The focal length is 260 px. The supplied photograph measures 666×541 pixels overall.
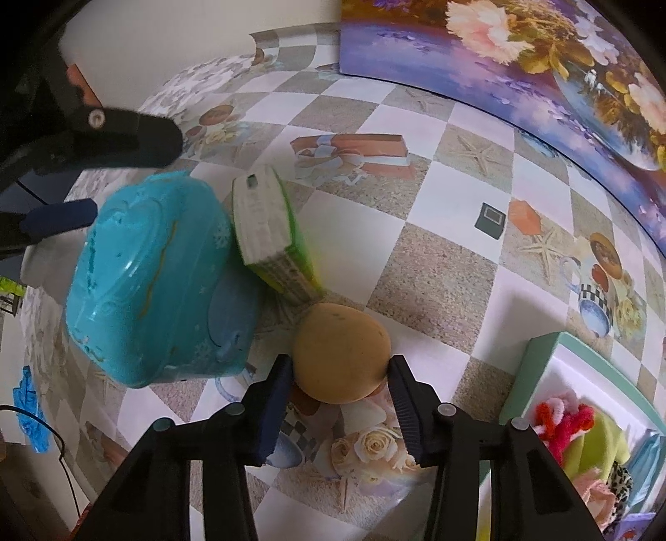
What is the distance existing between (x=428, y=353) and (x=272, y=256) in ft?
0.31

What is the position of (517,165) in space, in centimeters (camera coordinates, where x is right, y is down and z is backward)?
(15.4, -11.0, -15.9)

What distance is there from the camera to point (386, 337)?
12.0 centimetres

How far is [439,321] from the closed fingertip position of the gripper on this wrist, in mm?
60

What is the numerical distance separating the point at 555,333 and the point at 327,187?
0.553 ft

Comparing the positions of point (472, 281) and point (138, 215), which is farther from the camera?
point (472, 281)

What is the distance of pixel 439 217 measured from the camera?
0.15m

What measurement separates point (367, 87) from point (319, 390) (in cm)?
28.4

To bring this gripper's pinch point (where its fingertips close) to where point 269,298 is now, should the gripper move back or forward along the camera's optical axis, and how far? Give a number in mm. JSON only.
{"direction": "forward", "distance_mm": 21}

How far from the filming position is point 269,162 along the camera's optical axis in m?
0.18

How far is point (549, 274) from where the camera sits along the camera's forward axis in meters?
0.13

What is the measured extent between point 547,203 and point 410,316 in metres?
0.16

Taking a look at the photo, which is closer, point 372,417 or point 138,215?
point 138,215

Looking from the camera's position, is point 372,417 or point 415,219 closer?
point 372,417

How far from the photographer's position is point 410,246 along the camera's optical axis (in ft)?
0.49

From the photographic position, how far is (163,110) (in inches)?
10.53

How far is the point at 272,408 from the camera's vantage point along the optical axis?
79mm

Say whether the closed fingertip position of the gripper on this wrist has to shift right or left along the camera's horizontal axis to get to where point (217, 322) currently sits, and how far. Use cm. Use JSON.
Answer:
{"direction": "left", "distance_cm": 5.0}

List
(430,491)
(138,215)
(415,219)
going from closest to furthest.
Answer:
(138,215) < (430,491) < (415,219)

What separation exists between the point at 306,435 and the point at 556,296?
182 mm

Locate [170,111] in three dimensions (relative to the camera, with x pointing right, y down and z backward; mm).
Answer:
(-260, -283, -257)

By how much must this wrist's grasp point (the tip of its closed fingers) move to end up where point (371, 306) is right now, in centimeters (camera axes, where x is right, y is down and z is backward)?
(1.7, -2.9, -1.2)

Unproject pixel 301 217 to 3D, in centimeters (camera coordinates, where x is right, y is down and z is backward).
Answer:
(-2.4, -5.1, -16.3)

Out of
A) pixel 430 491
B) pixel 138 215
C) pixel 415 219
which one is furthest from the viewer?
pixel 415 219

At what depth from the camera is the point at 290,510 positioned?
11.0 centimetres

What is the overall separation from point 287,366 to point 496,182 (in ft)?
0.63

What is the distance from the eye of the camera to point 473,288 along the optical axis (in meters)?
0.14
